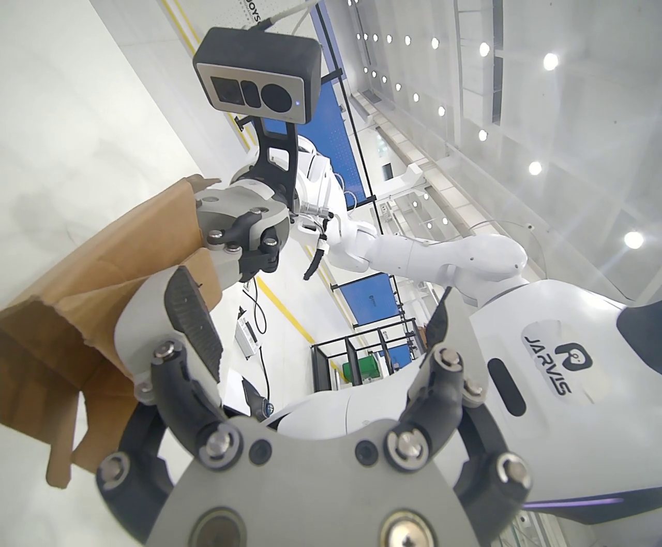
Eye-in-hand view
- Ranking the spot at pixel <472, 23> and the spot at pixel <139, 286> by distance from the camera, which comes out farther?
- The spot at pixel <472, 23>
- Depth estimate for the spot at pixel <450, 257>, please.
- Approximately 48.4cm
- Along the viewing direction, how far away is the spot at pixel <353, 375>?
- Approximately 236.5cm
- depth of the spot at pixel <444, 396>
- Approximately 6.6cm
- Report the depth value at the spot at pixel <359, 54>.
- Approximately 495.2cm
